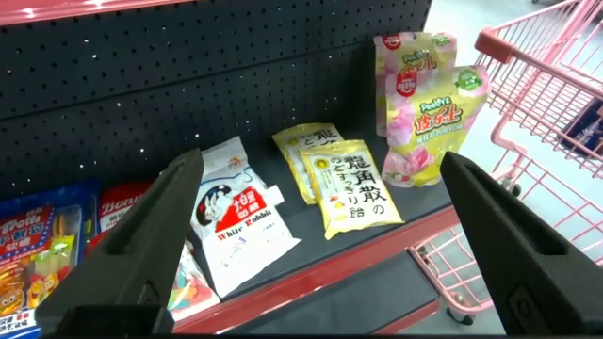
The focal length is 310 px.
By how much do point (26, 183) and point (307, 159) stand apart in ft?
1.502

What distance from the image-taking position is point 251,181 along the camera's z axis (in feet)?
1.639

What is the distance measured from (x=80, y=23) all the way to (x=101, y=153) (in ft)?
0.681

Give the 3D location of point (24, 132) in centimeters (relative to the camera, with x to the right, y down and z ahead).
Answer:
(-40.1, -6.3, 44.2)

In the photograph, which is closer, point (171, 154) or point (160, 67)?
point (160, 67)

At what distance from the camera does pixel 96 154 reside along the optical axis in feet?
1.669

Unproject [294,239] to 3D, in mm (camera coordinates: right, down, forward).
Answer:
(-11, 99, 475)

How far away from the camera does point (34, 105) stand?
0.429 m

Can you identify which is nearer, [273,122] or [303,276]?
[303,276]

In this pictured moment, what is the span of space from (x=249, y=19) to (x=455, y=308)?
2.734 feet

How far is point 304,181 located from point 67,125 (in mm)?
379

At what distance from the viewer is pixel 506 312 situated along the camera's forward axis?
0.088m

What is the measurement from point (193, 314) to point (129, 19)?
402mm

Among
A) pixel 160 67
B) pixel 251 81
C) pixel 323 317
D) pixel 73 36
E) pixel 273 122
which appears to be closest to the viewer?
pixel 73 36

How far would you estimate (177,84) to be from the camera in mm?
491

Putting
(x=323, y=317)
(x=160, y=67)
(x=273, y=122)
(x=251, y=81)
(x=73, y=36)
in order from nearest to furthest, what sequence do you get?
1. (x=73, y=36)
2. (x=160, y=67)
3. (x=251, y=81)
4. (x=273, y=122)
5. (x=323, y=317)

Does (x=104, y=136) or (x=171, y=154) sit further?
(x=171, y=154)

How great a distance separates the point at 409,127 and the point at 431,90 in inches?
2.54

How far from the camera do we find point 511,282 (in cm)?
8.6

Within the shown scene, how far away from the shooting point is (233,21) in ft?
1.525

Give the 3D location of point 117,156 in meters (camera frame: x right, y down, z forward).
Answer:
(-0.317, -0.032, 0.527)

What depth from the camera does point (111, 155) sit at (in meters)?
0.521

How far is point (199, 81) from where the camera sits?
503 millimetres
